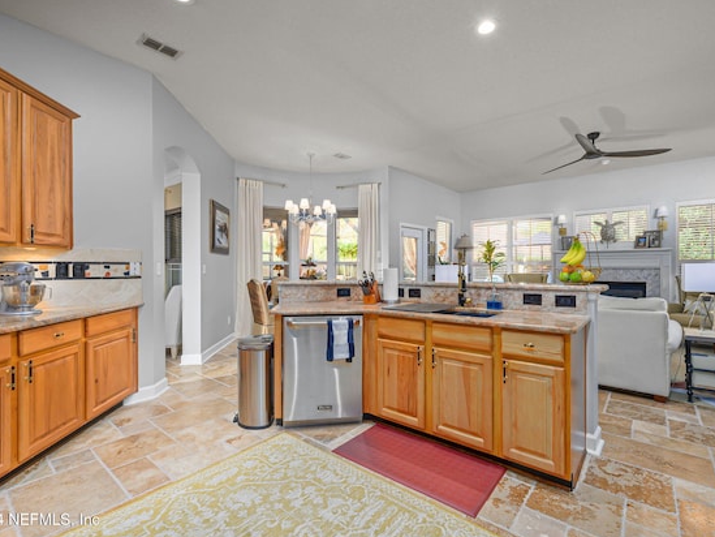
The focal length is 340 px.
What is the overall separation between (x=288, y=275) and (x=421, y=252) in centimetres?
273

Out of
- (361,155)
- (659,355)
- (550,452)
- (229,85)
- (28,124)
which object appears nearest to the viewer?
(550,452)

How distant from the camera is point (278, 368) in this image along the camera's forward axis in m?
2.69

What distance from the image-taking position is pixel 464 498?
1818mm

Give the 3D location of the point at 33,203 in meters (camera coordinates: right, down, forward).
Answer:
(-2.24, -0.45, 2.48)

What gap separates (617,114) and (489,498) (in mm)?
4382

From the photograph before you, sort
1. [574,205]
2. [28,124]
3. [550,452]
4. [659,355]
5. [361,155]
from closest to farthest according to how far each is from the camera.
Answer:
1. [550,452]
2. [28,124]
3. [659,355]
4. [361,155]
5. [574,205]

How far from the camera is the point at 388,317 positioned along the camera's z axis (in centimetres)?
259

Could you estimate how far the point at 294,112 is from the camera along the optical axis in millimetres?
4009

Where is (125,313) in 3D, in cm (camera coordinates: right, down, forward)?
(-197, 38, 301)

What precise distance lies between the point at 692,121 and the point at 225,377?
21.1 feet

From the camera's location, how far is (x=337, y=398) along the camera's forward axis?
8.79 feet

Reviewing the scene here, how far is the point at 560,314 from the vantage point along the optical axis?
2.27 metres

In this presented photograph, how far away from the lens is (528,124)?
4.23 metres

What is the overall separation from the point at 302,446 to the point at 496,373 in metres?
1.40

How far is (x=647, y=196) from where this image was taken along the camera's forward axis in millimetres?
6105

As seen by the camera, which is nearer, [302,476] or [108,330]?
[302,476]

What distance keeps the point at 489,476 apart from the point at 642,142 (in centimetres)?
534

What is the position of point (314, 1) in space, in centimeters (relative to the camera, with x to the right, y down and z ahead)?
(-28, -179, 231)

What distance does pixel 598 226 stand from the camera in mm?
6623

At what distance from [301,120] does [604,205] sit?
6067 millimetres

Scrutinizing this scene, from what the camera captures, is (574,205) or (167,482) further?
(574,205)
